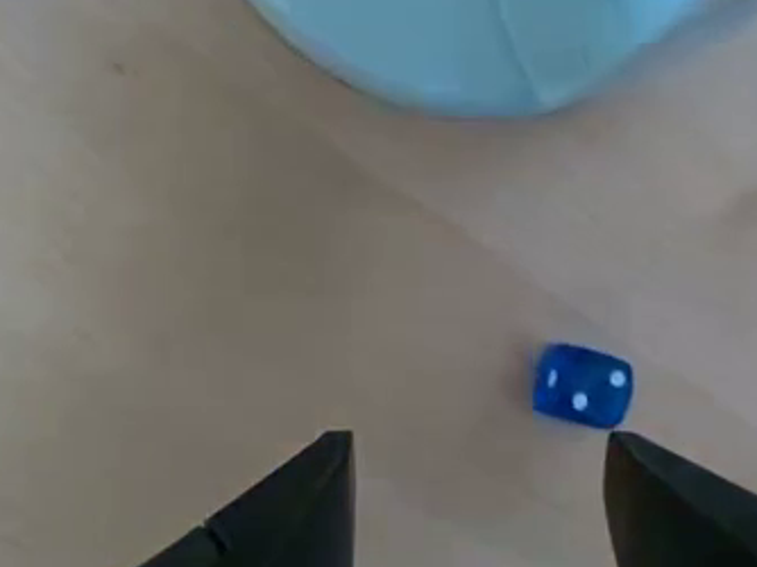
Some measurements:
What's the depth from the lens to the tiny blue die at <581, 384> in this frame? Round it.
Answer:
approximately 14 cm
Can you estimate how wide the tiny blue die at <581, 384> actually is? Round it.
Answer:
approximately 2 cm
